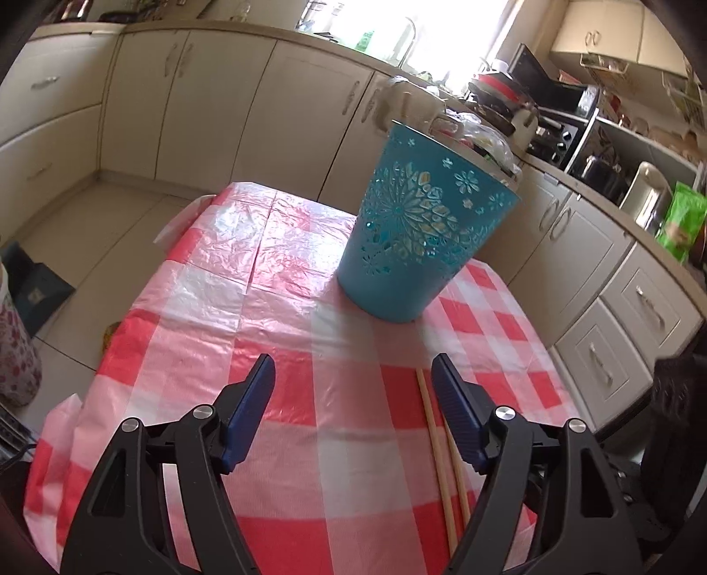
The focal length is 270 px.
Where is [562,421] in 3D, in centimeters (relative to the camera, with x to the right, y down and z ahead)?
(26.2, 16.6, 22.9)

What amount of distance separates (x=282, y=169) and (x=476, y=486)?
42.51 inches

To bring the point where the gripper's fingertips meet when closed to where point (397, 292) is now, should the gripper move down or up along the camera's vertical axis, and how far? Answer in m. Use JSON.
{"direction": "up", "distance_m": 0.031}

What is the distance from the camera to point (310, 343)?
7.73 inches

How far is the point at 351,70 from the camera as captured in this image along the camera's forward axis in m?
0.734

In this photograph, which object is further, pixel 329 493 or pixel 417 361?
pixel 417 361

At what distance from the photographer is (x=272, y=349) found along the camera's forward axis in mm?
178

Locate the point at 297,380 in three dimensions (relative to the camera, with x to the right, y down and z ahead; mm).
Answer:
(-35, 60, 168)

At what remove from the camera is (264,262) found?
24.1cm

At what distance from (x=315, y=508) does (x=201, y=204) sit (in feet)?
1.413

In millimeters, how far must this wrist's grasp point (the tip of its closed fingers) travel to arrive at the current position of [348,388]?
60

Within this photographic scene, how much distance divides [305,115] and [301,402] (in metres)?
0.980

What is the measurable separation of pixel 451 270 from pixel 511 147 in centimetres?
112.3

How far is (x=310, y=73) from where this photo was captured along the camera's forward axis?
0.732m

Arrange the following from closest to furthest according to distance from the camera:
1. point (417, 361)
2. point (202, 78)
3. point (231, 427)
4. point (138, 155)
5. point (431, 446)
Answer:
point (231, 427), point (431, 446), point (417, 361), point (202, 78), point (138, 155)

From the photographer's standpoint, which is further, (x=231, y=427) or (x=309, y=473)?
(x=309, y=473)

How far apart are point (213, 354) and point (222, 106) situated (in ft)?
3.332

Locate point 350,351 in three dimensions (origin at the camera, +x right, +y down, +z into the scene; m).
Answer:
(-0.001, 0.050, 0.207)

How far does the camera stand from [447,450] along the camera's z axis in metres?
0.167

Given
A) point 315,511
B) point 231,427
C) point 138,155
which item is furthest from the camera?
point 138,155

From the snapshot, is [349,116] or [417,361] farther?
[349,116]

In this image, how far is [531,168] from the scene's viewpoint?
2.971ft

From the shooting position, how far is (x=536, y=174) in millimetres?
875

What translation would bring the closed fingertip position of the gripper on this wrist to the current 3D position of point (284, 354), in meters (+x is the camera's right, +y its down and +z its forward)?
(-0.046, 0.011, 0.049)

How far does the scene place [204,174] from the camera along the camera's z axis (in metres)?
0.929

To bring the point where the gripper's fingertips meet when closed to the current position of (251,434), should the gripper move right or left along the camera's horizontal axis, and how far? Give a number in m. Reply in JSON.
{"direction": "left", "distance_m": 0.036}

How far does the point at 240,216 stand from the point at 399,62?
4.680ft
